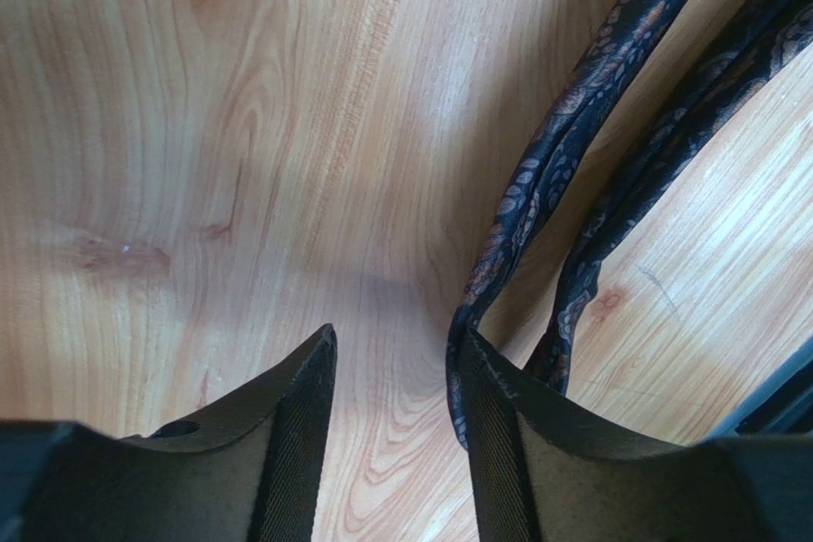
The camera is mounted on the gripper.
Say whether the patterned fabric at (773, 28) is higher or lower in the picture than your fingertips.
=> Higher
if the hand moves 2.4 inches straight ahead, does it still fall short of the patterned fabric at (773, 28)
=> No
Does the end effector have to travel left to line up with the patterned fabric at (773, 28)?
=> No
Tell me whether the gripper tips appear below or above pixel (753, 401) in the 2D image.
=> Above
